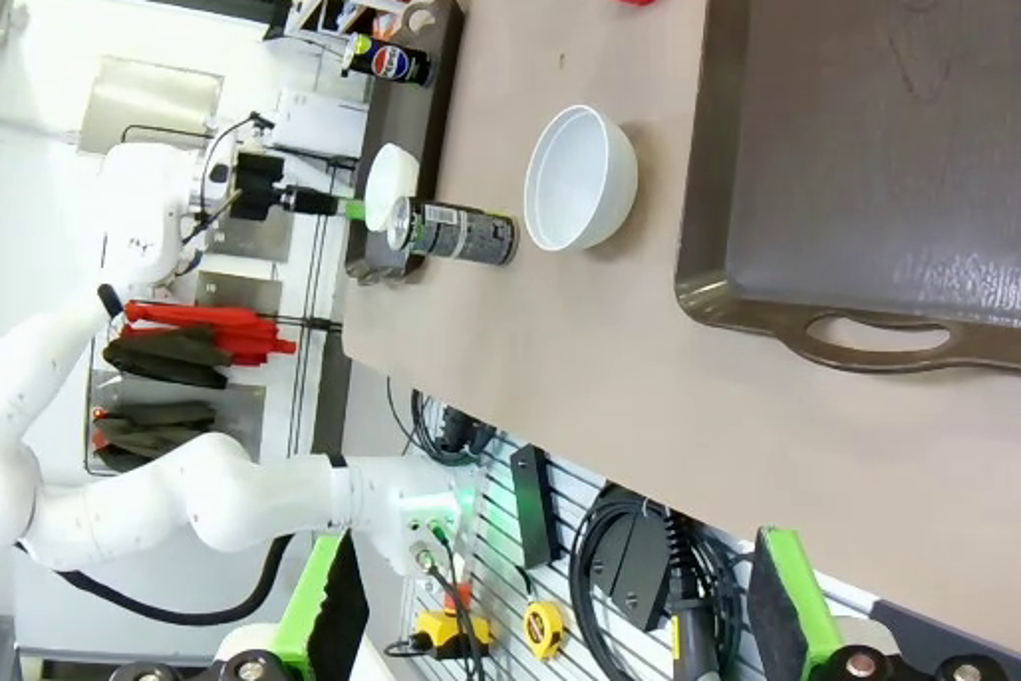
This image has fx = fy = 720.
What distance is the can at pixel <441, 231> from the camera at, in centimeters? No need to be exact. 64 centimeters
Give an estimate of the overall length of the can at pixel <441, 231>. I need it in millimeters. 120 millimeters
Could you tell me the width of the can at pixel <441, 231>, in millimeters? 48 millimeters
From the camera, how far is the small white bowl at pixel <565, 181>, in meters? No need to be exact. 0.58 meters
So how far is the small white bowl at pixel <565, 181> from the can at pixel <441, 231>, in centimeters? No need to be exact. 13 centimeters
